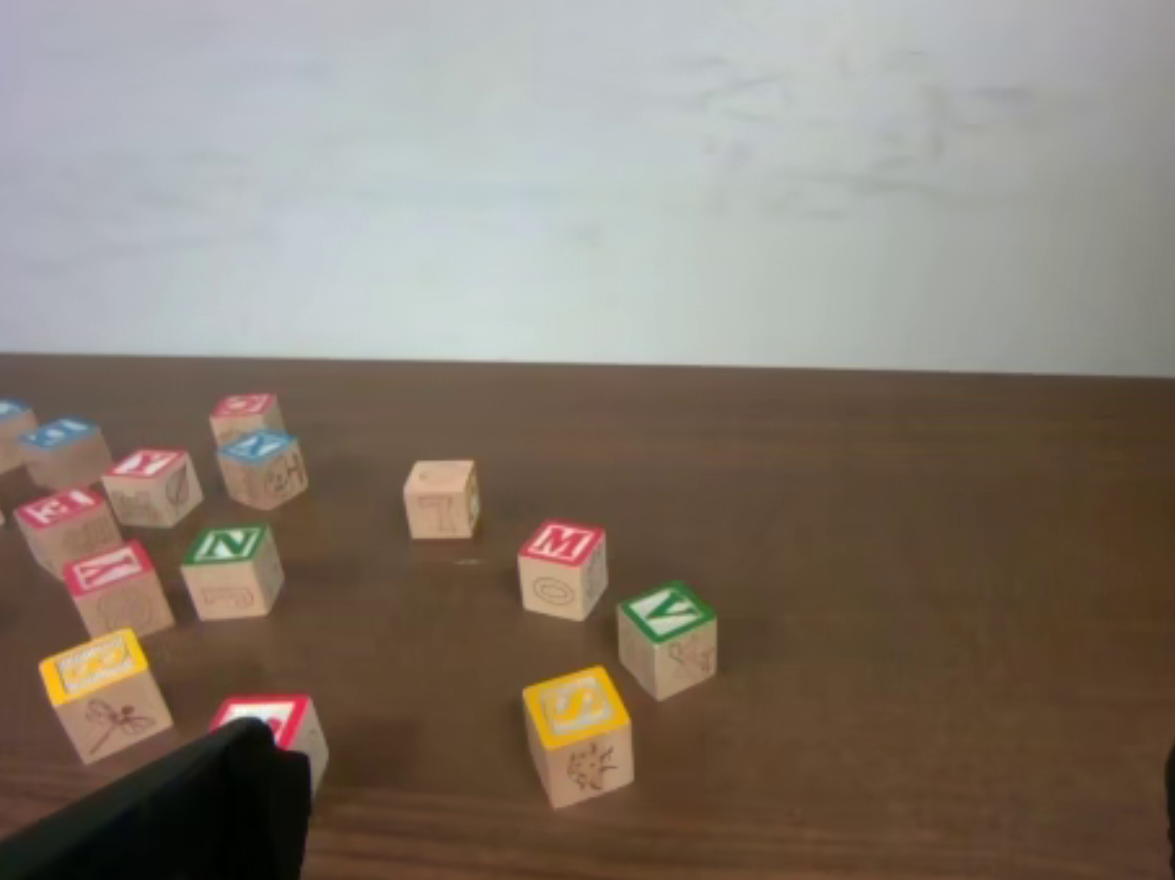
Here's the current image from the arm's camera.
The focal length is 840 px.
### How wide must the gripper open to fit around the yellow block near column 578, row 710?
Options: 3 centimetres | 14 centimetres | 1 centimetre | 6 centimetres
3 centimetres

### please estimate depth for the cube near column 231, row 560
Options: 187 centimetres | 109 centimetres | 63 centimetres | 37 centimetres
37 centimetres

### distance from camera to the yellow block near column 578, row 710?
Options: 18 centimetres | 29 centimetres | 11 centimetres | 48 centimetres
29 centimetres

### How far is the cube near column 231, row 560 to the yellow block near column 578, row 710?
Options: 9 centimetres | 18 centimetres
18 centimetres

